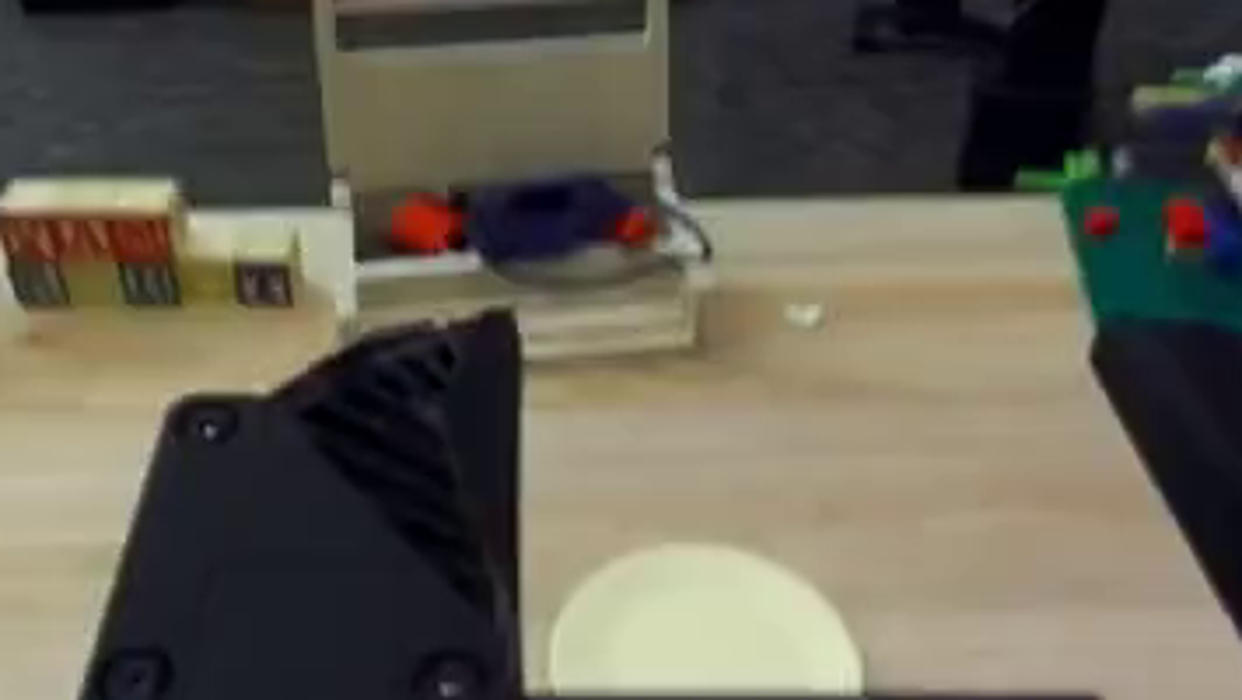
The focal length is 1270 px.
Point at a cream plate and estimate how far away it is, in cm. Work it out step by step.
Pixel: (704, 624)
Endpoints: (554, 619), (844, 619)
Span in pixels = 844 − 554 = 290 px
Physical span ≈ 11.2 cm
Distance from the camera = focal length × physical span / span in pixels = 1270 × 11.2 / 290 = 49.0 cm
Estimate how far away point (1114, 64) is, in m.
2.828
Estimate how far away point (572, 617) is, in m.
0.500
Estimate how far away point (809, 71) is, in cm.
290.9
